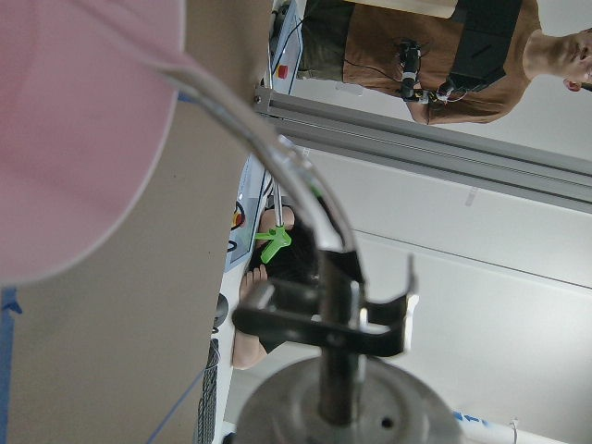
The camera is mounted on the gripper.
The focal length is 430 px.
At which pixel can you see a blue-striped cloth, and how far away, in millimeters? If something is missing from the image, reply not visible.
not visible
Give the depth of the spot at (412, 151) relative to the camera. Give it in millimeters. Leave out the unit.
539
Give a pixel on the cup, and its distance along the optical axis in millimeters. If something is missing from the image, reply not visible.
(75, 121), 102 millimetres
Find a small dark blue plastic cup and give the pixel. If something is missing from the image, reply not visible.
not visible
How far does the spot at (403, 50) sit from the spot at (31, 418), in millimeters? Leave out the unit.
1451
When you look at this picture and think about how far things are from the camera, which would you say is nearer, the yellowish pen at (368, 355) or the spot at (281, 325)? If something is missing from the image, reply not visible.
not visible
